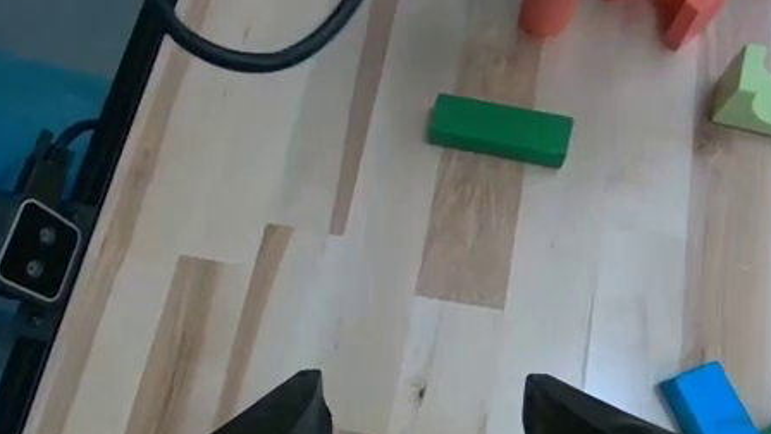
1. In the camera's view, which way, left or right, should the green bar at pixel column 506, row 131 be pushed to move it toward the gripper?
left
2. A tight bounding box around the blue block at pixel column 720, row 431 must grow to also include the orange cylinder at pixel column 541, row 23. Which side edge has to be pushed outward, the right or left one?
left
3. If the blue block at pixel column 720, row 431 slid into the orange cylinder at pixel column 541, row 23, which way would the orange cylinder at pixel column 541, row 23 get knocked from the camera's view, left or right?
left
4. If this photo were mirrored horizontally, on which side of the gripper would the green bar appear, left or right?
left
